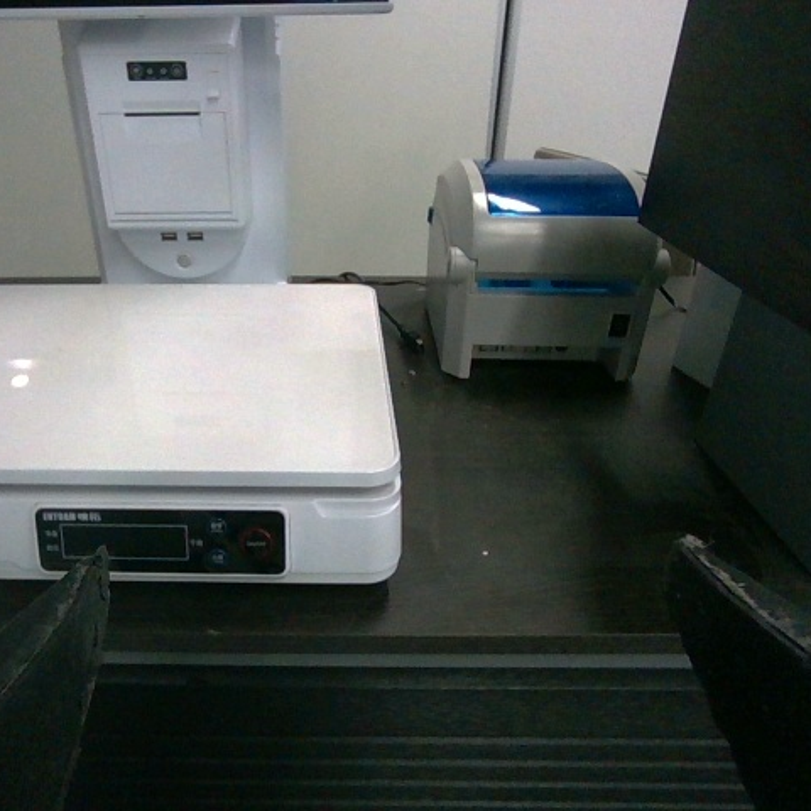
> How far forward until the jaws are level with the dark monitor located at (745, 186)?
31.5 cm.
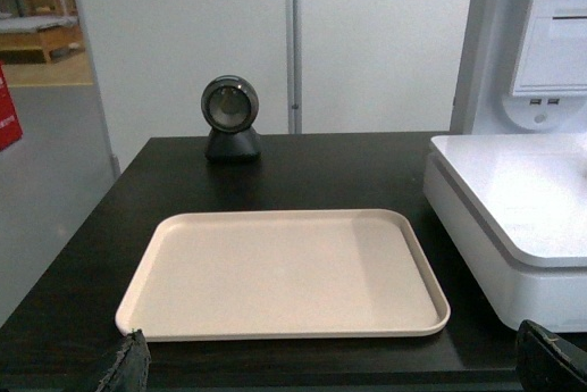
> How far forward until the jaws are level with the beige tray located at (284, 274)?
32.1 cm.
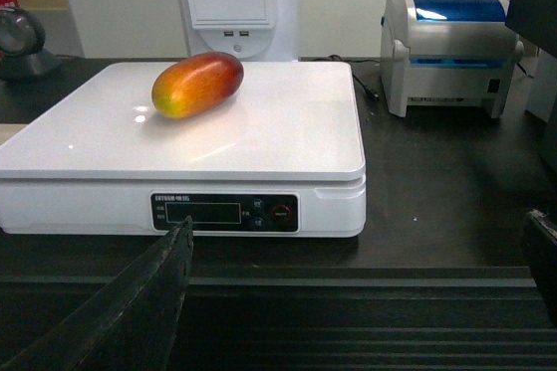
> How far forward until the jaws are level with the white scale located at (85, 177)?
21.8 cm.
